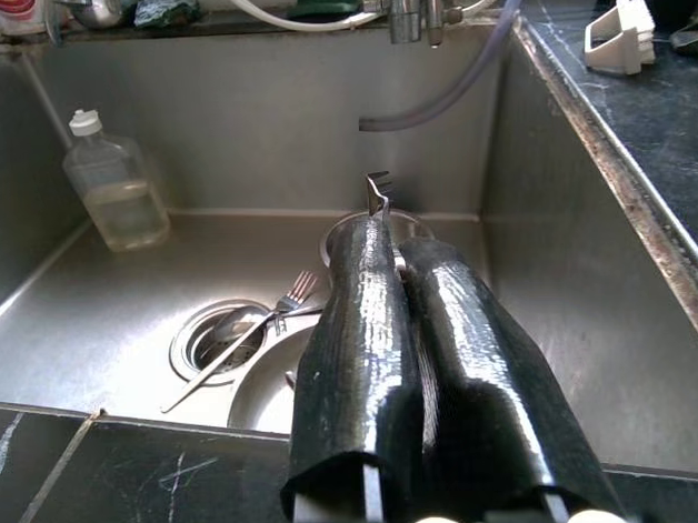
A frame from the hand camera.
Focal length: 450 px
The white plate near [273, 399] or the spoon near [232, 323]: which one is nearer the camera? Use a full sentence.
Comparing how far the white plate near [273, 399] and the spoon near [232, 323] are from the camera, the nearer is the white plate.
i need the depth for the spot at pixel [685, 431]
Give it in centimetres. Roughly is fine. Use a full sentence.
The spot at pixel [685, 431] appears at a camera distance of 11 cm.
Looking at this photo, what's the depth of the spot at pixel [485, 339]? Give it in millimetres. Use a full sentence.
The range from the camera to the spot at pixel [485, 339] is 62 mm.
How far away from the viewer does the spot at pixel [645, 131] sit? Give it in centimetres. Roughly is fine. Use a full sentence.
The distance between the lens and the spot at pixel [645, 131] is 19 cm.
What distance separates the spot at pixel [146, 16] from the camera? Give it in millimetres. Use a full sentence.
From the viewpoint of this photo, the spot at pixel [146, 16] is 439 mm away.
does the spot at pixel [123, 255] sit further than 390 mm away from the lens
yes
